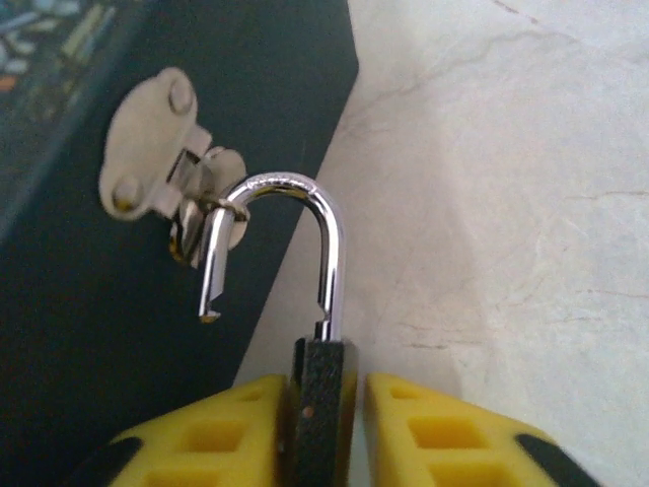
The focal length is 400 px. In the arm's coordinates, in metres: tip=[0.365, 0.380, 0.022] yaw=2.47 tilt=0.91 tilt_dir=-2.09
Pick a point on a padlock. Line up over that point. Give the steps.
Padlock: at (326, 367)
Spot straight below the gripper: (326, 395)
Error right in the picture ≈ 0.005 m
Error up in the picture ≈ 0.003 m
Picture right, in the arm's axes = (cos(yaw), sin(yaw)) = (cos(2.47), sin(2.47)) = (-0.783, 0.622)
Picture up, in the arm's axes = (-sin(yaw), cos(yaw)) = (-0.622, -0.783)
Move = error right × picture right + error up × picture up = 0.005 × (-0.783, 0.622) + 0.003 × (-0.622, -0.783) = (-0.006, 0.001) m
New position = tip + move = (0.365, 0.380) + (-0.006, 0.001) = (0.359, 0.381) m
Distance to move = √((-0.006)² + 0.001²) = 0.006 m
Lined up already (within 0.02 m)? 0.006 < 0.02, so yes
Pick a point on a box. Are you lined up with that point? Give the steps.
Box: at (91, 335)
Spot straight below the gripper: (326, 395)
Error right in the picture ≈ -0.022 m
Error up in the picture ≈ 0.005 m
Picture right, in the arm's axes = (cos(yaw), sin(yaw)) = (cos(2.47), sin(2.47)) = (-0.783, 0.622)
Picture up, in the arm's axes = (-sin(yaw), cos(yaw)) = (-0.622, -0.783)
Move = error right × picture right + error up × picture up = -0.022 × (-0.783, 0.622) + 0.005 × (-0.622, -0.783) = (0.014, -0.018) m
New position = tip + move = (0.365, 0.380) + (0.014, -0.018) = (0.379, 0.362) m
Distance to move = √(0.014² + (-0.018)²) = 0.023 m
Lined up (within 0.02 m)? 0.023 ≥ 0.02, so no
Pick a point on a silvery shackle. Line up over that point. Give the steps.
Silvery shackle: at (330, 238)
Spot straight below the gripper: (326, 395)
Error right in the picture ≈ 0.007 m
Error up in the picture ≈ 0.027 m
Picture right, in the arm's axes = (cos(yaw), sin(yaw)) = (cos(2.47), sin(2.47)) = (-0.783, 0.622)
Picture up, in the arm's axes = (-sin(yaw), cos(yaw)) = (-0.622, -0.783)
Move = error right × picture right + error up × picture up = 0.007 × (-0.783, 0.622) + 0.027 × (-0.622, -0.783) = (-0.022, -0.017) m
New position = tip + move = (0.365, 0.380) + (-0.022, -0.017) = (0.343, 0.363) m
Distance to move = √((-0.022)² + (-0.017)²) = 0.028 m
Lined up already (within 0.02 m)? 0.028 ≥ 0.02, so no
